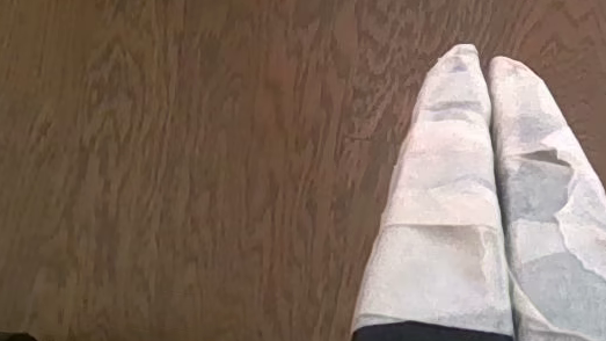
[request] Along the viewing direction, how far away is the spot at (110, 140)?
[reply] approximately 76.5 cm
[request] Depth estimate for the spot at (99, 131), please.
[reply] approximately 76.8 cm
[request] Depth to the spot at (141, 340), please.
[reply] approximately 72.1 cm
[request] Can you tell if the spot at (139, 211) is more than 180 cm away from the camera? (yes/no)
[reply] no
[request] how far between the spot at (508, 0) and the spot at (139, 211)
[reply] approximately 42.2 cm
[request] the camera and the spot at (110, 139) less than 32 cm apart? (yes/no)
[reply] no
